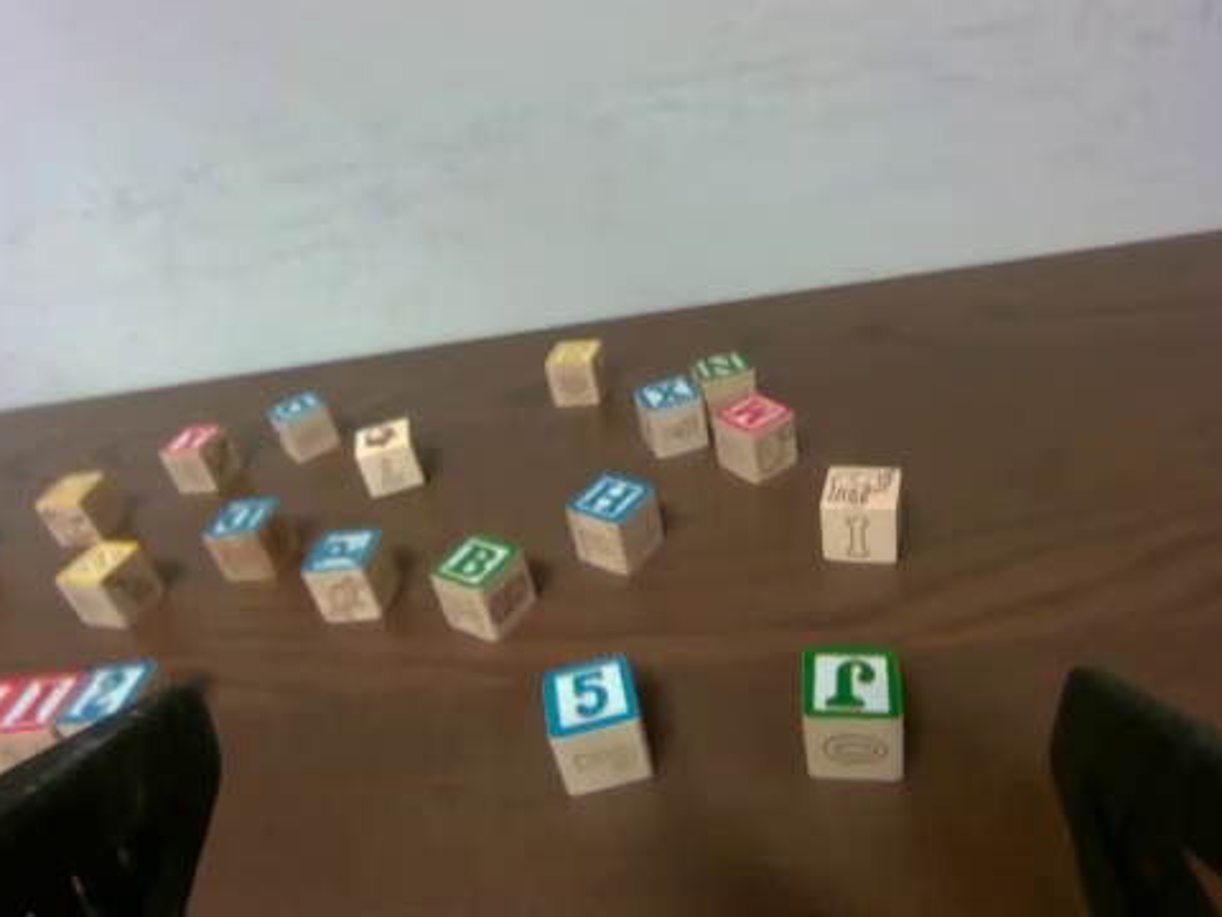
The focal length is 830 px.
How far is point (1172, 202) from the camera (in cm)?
55.8
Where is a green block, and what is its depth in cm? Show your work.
Position in the image: (849, 673)
Opposite edges: (803, 682), (899, 682)
Apparent size = 899 − 803 = 96 px
Real size ≈ 3.0 cm
Depth = focal length × real size ÷ apparent size = 830 × 3.0 ÷ 96 = 25.9 cm
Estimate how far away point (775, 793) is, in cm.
26.8
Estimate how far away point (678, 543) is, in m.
0.385
